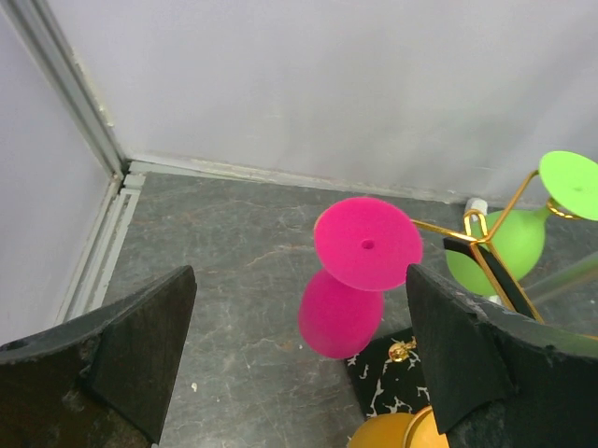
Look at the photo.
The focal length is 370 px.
the metal pole @ (580, 273) lateral displacement ... Right: 30 cm.
distance from camera to the metal pole @ (580, 273) ... 39 cm.
